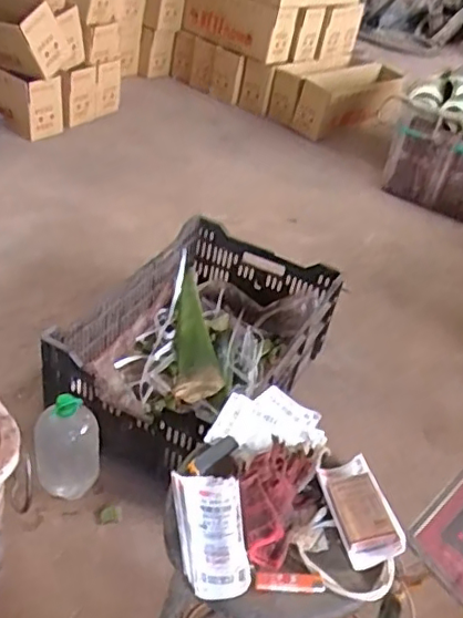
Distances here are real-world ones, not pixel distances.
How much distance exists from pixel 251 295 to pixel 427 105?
1277 millimetres

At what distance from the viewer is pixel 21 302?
5.726 feet

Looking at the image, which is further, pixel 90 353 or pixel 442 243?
pixel 442 243

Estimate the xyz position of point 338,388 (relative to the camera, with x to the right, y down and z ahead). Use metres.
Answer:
(0.251, 0.188, 1.520)

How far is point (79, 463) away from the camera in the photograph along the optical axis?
3.727 feet

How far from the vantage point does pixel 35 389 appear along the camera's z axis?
1.375m

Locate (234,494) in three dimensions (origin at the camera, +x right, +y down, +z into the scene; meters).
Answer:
(0.004, 0.234, 0.798)

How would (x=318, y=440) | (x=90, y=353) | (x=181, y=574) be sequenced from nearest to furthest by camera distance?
(x=181, y=574), (x=318, y=440), (x=90, y=353)

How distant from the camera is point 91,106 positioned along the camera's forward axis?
9.125 feet

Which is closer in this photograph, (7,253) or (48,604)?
(48,604)

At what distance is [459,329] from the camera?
1.889m

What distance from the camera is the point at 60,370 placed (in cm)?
119.5

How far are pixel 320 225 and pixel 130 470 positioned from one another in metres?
1.265

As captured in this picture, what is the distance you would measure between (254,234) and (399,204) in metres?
0.698

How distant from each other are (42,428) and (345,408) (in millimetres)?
705

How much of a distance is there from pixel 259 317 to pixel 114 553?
691 millimetres

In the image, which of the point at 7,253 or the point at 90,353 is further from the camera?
the point at 7,253

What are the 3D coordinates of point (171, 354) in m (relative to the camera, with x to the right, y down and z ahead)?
(-0.142, 0.109, 1.495)

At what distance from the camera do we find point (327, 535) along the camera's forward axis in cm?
80.6

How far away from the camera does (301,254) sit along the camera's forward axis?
212.5 centimetres

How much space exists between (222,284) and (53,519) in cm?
73.6

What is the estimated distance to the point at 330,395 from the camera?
4.907 ft

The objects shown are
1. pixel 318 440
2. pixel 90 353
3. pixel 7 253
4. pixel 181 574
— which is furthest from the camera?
pixel 7 253
